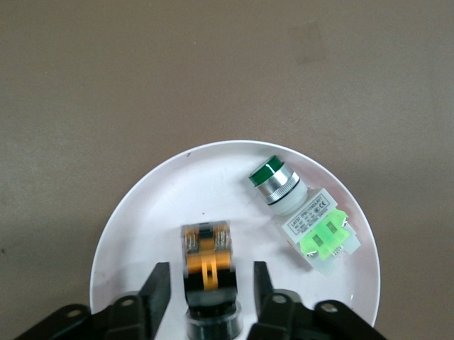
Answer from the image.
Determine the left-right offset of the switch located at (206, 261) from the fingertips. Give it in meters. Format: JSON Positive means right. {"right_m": -0.002}
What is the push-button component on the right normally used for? Switching an electrical circuit
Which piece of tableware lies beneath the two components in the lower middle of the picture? Plate
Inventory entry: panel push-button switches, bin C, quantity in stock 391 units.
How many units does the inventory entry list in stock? The entry lists 391 units in stock.
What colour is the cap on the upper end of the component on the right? Green
